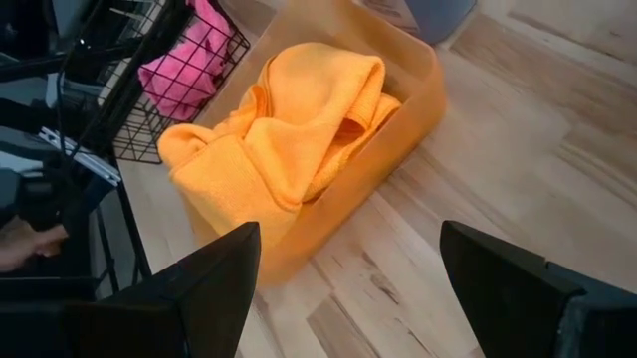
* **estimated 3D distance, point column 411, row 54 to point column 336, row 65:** 0.057 m.
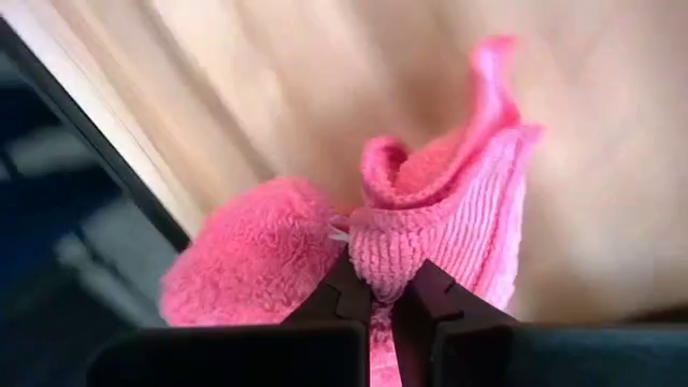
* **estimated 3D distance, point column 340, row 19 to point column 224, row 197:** 0.128 m.
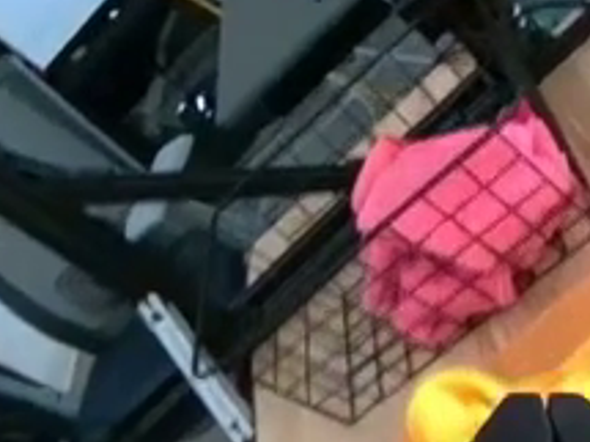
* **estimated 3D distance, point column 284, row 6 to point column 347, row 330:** 0.712 m.
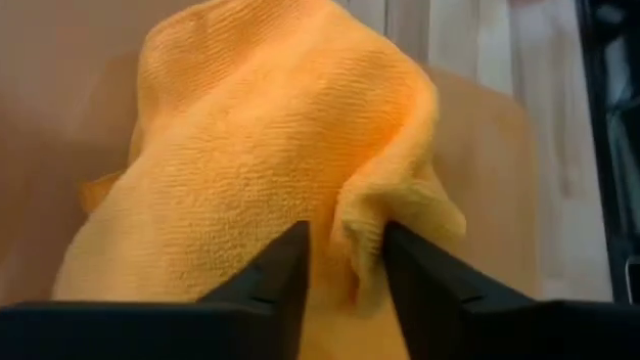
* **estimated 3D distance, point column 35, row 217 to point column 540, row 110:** 0.372 m.
